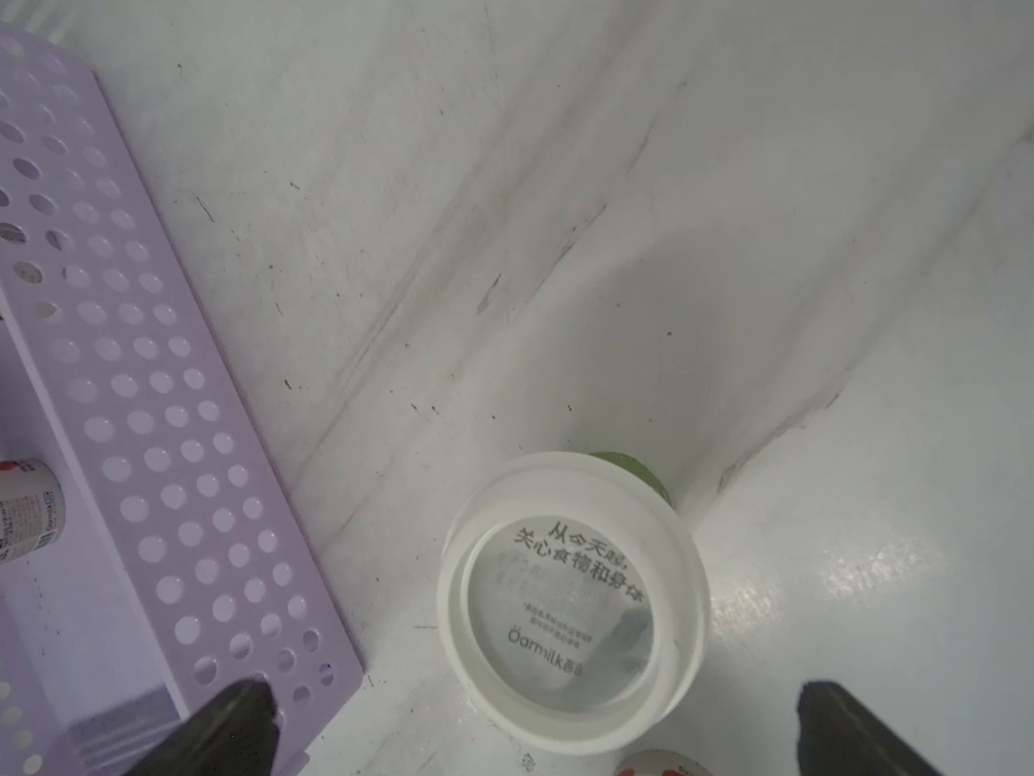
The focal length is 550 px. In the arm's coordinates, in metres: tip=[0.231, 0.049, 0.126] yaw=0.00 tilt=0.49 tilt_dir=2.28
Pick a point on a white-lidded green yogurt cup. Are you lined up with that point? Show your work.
White-lidded green yogurt cup: pixel (570, 605)
Where the gripper would land: (596, 597)
Gap right in the picture ≈ -0.007 m
Gap up in the picture ≈ -0.003 m
Picture right, in the arm's axes = (cos(yaw), sin(yaw)) = (cos(0.00), sin(0.00)) = (1.000, 0.000)
Picture up, in the arm's axes = (-sin(yaw), cos(yaw)) = (0.000, 1.000)
Move = gap right × picture right + gap up × picture up = -0.007 × (1.000, 0.000) + (-0.003) × (0.000, 1.000) = (-0.007, -0.003) m
New position = tip + move = (0.231, 0.049) + (-0.007, -0.003) = (0.224, 0.046) m
Distance to move = √((-0.007)² + (-0.003)²) = 0.008 m
Lined up (within 0.02 m)? 0.008 < 0.02, so yes
